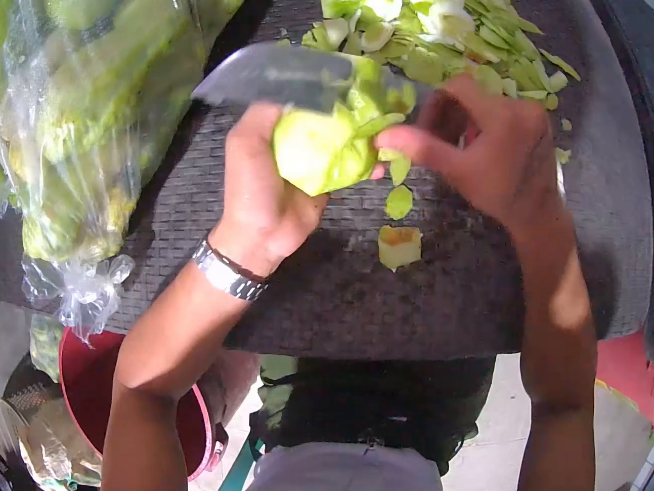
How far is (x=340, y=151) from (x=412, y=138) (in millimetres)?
46

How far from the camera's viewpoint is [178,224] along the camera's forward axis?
311 millimetres

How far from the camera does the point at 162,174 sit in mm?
314

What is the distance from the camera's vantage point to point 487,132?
17.0 cm

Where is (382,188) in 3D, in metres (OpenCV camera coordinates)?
(0.053, -0.055, 0.295)

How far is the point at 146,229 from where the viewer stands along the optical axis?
0.314 metres

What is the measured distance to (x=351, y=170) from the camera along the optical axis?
196mm

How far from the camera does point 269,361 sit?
0.484 metres

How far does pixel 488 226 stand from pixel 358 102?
193mm

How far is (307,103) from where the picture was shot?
17.0cm

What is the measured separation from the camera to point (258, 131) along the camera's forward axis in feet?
0.598

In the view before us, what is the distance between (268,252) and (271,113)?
0.099 metres

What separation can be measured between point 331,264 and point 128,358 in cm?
22.3

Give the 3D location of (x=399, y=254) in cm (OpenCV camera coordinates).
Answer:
(6.8, 0.9, 29.0)

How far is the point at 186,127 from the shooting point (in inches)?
12.39

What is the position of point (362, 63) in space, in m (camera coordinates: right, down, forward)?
(0.025, -0.118, 0.178)
